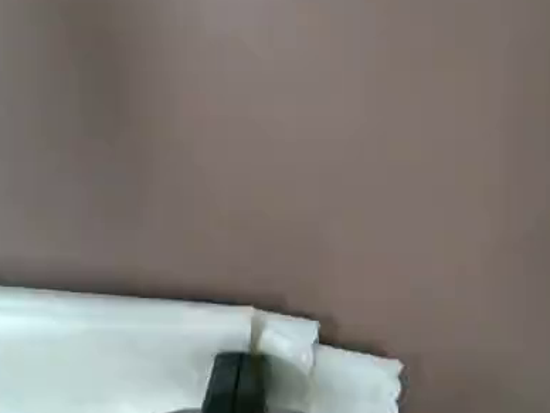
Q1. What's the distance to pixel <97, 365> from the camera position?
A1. approx. 6.3in

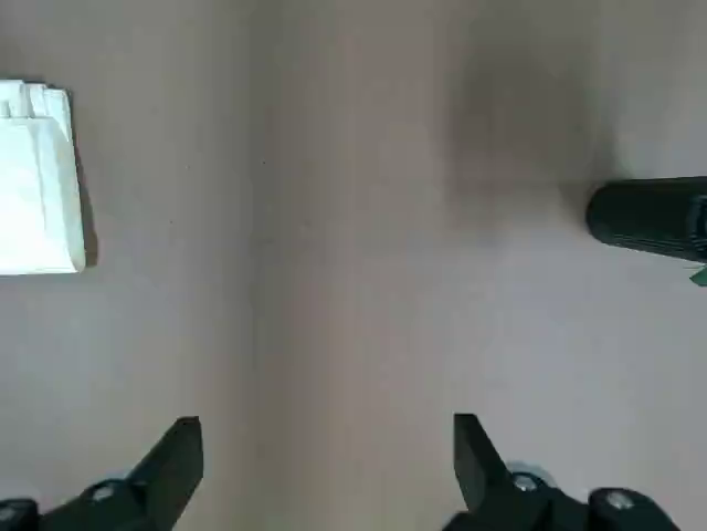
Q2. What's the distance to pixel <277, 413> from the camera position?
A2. approx. 25.5in

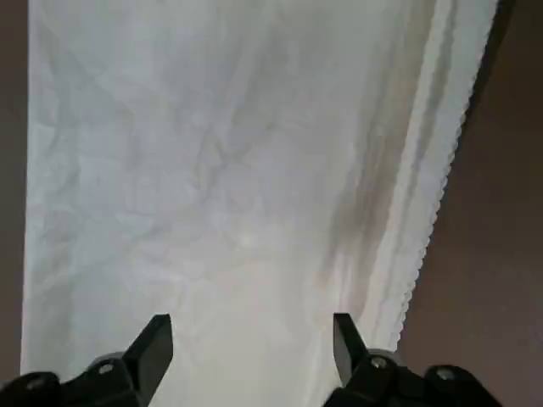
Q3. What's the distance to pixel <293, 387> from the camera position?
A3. approx. 9.4in

